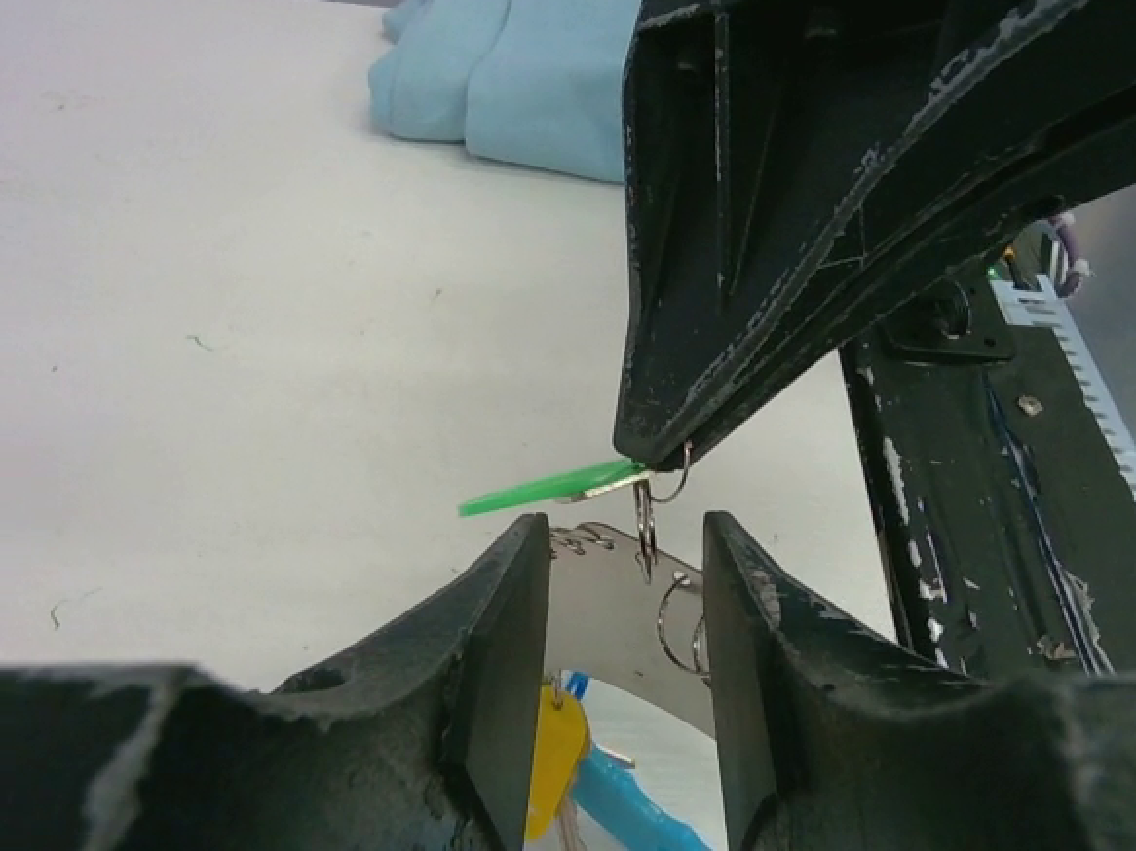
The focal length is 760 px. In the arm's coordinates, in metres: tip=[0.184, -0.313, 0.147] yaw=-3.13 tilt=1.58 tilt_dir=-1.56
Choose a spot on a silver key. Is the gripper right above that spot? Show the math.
Silver key: at (573, 848)
Going straight down, the gripper lands at: (603, 749)
Error right in the picture ≈ -0.008 m
Error up in the picture ≈ -0.032 m
Picture right, in the arm's axes = (cos(yaw), sin(yaw)) = (cos(-3.13), sin(-3.13)) = (-1.000, -0.012)
Picture up, in the arm's axes = (-sin(yaw), cos(yaw)) = (0.012, -1.000)
Move = error right × picture right + error up × picture up = -0.008 × (-1.000, -0.012) + (-0.032) × (0.012, -1.000) = (0.008, 0.032) m
Goal = tip + move = (0.184, -0.313) + (0.008, 0.032) = (0.192, -0.281) m
Distance to move = √(0.008² + 0.032²) = 0.033 m
Lined up (within 0.02 m)? 0.033 ≥ 0.02, so no
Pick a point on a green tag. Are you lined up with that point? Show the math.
Green tag: at (581, 483)
Going straight down, the gripper lands at: (603, 749)
Error right in the picture ≈ -0.009 m
Error up in the picture ≈ 0.011 m
Picture right, in the arm's axes = (cos(yaw), sin(yaw)) = (cos(-3.13), sin(-3.13)) = (-1.000, -0.012)
Picture up, in the arm's axes = (-sin(yaw), cos(yaw)) = (0.012, -1.000)
Move = error right × picture right + error up × picture up = -0.009 × (-1.000, -0.012) + 0.011 × (0.012, -1.000) = (0.009, -0.011) m
Goal = tip + move = (0.184, -0.313) + (0.009, -0.011) = (0.193, -0.324) m
Distance to move = √(0.009² + (-0.011)²) = 0.014 m
Lined up (within 0.02 m)? 0.014 < 0.02, so yes
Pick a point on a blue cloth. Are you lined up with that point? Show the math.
Blue cloth: at (503, 65)
Going straight down, the gripper lands at: (603, 749)
Error right in the picture ≈ -0.067 m
Error up in the picture ≈ 0.371 m
Picture right, in the arm's axes = (cos(yaw), sin(yaw)) = (cos(-3.13), sin(-3.13)) = (-1.000, -0.012)
Picture up, in the arm's axes = (-sin(yaw), cos(yaw)) = (0.012, -1.000)
Move = error right × picture right + error up × picture up = -0.067 × (-1.000, -0.012) + 0.371 × (0.012, -1.000) = (0.071, -0.370) m
Goal = tip + move = (0.184, -0.313) + (0.071, -0.370) = (0.255, -0.683) m
Distance to move = √(0.071² + (-0.370)²) = 0.377 m
Lined up (within 0.02 m)? 0.377 ≥ 0.02, so no
